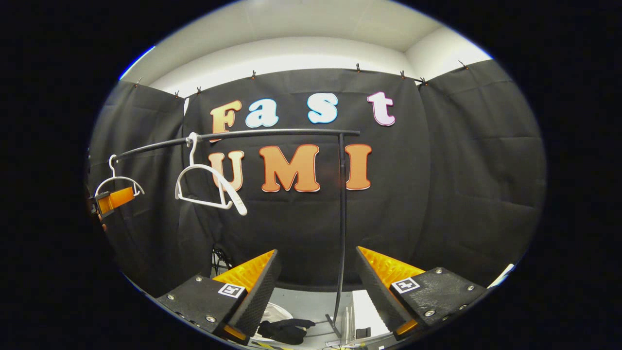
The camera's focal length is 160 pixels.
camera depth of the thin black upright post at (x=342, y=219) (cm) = 44.9
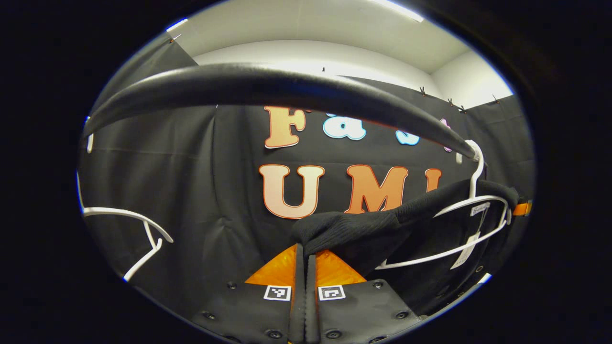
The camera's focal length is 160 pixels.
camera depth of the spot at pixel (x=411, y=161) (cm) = 68.8
